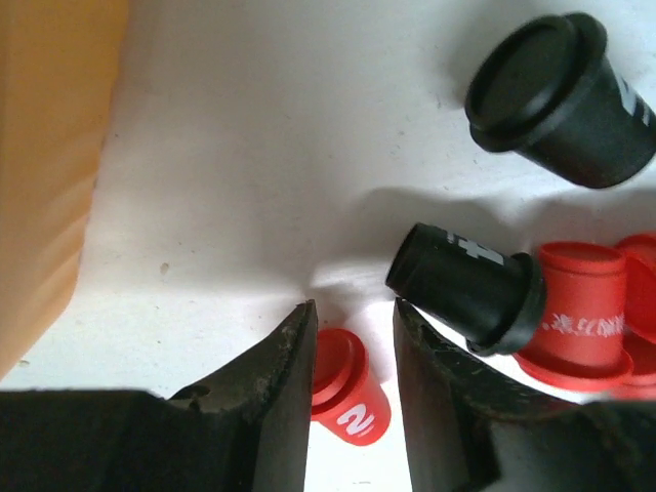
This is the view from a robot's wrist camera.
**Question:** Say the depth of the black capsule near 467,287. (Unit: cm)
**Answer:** roughly 12 centimetres

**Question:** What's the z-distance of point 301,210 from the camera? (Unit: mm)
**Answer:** roughly 138 millimetres

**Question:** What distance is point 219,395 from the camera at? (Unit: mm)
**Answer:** roughly 76 millimetres

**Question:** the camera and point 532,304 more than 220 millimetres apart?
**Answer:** no

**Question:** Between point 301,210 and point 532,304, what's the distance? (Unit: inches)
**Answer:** roughly 3 inches

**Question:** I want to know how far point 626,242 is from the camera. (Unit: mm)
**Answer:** roughly 127 millimetres

